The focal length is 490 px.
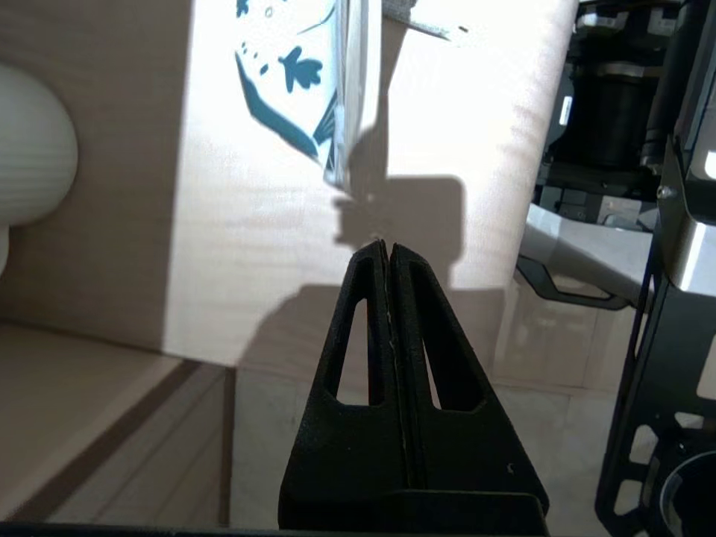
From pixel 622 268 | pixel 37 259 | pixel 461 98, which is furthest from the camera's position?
pixel 622 268

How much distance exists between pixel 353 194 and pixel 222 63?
0.103 metres

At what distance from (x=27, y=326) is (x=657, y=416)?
0.474 metres

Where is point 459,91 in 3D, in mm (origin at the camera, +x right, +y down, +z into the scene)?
(55, -96, 263)

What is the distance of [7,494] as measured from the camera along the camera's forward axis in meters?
0.174

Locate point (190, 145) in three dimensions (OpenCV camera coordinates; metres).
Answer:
(-0.098, -0.072, 0.279)

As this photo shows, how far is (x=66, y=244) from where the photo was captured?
29.5cm

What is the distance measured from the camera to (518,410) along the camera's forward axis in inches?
43.79

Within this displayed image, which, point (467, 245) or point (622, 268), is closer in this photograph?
point (467, 245)

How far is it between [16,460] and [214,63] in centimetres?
21.8

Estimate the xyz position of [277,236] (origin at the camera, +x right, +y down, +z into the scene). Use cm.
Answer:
(-4.9, -1.9, 28.5)

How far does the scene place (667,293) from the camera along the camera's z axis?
370mm

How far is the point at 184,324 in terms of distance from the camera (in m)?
0.300

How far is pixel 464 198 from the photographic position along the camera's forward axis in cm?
27.4

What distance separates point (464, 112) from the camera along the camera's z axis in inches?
10.43

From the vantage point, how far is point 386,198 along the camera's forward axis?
0.908 ft

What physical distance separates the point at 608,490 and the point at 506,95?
1.125 ft

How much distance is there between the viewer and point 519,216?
0.284m

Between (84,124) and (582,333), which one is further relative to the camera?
(582,333)

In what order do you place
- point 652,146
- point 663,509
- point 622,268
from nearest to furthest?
point 663,509
point 652,146
point 622,268

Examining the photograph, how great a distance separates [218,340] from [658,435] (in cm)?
35.7

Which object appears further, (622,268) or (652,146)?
(622,268)

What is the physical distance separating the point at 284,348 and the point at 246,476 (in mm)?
1069
